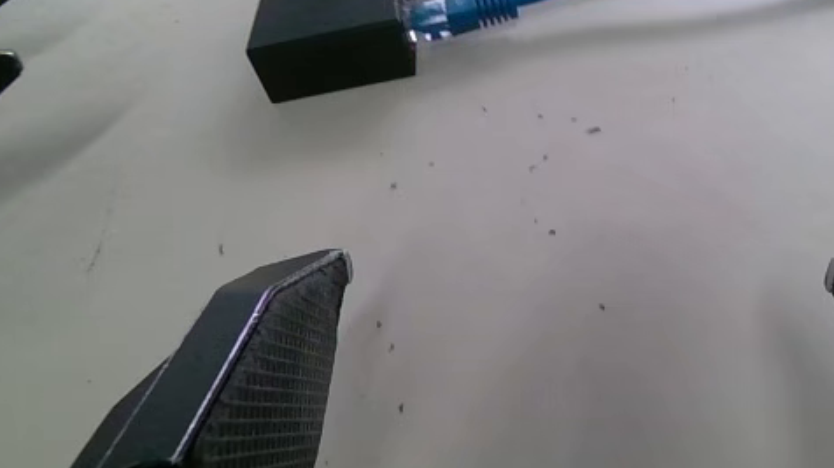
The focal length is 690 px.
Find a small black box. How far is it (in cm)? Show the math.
Location: (326, 32)
Endpoints: (252, 32), (405, 1)
Size in pixels = sqrt((405 - 252)**2 + (32 - 1)**2) = 156 px
Physical size ~ 4.0 cm
Depth = focal length * physical size / size in pixels = 690 * 4.0 / 156 = 17.7 cm
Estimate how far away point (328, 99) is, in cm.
17.8
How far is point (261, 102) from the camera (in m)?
0.183
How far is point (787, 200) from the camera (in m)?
0.130
